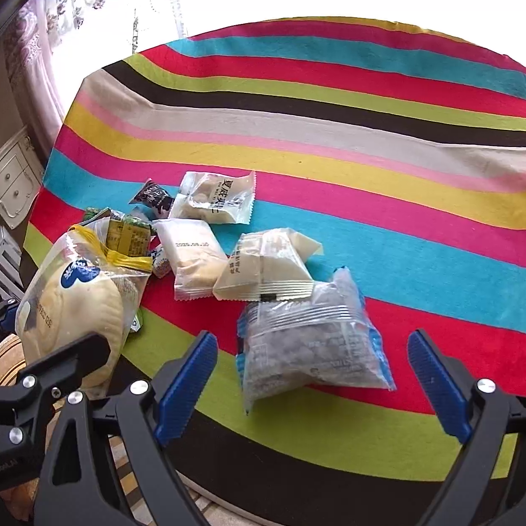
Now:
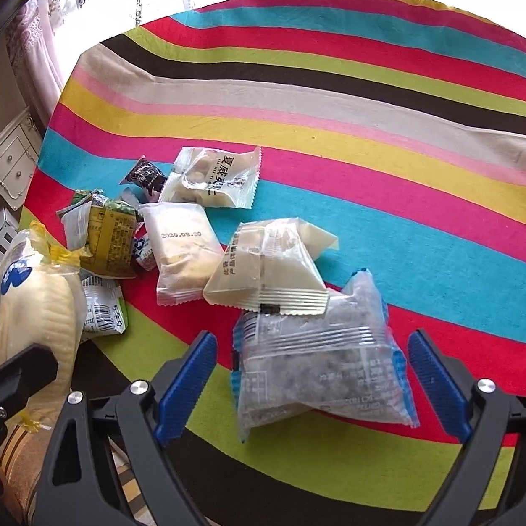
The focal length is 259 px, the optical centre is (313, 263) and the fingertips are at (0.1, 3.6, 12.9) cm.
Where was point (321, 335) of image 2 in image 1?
[309, 312]
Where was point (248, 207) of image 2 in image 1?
[247, 222]
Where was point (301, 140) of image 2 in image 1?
[290, 165]
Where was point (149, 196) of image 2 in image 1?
[158, 214]
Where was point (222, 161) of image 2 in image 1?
[222, 184]
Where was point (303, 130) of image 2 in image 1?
[291, 155]
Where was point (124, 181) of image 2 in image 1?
[133, 201]
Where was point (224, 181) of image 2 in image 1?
[225, 201]
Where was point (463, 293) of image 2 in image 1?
[433, 286]
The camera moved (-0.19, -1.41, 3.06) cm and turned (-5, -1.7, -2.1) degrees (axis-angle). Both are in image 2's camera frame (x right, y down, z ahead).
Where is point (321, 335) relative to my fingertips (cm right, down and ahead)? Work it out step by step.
Same point in image 1: (309, 312)
Lens distortion: small
Corrected for the turn = (309, 312) rotated by (5, 1.7, 2.1) degrees = (315, 289)
Shift in y = 289 - 335 = -46 px
Pixels from centre = 289 - 263 = 26 px
Depth = (focal length * move down - pixels from centre * move ahead) / shift = (259 * (-1.41) - 26 * 3.06) / (-46) = (-365.19 - 79.56) / (-46) = -444.75 / (-46) = 9.7 cm
Right of the camera = (x - centre x) * depth / focal length = (321 - 313) * 9.7 / 259 = 0.3 cm
Down from the camera = (y - centre y) * depth / focal length = (335 - 263) * 9.7 / 259 = 2.7 cm
From the fingertips = (right, down, depth) - fingertips = (0.3, 2.7, 9.7) - (0.1, 3.6, 12.9) = (0.2, -0.9, -3.2) cm
Between the fingers? maybe
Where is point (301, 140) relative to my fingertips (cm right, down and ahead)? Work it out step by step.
Same point in image 1: (290, 165)
Lens distortion: small
Corrected for the turn = (290, 165) rotated by (5, 1.7, 2.1) degrees = (301, 138)
Shift in y = 138 - 140 = -2 px, too small to triangulate
Depth ~ 22.5 cm
Right of the camera ~ -1.1 cm
Down from the camera ~ -11.6 cm
From the fingertips = (right, down, depth) - fingertips = (-1.1, -11.6, 22.5) - (0.1, 3.6, 12.9) = (-1.2, -15.2, 9.6) cm
Between the fingers? no
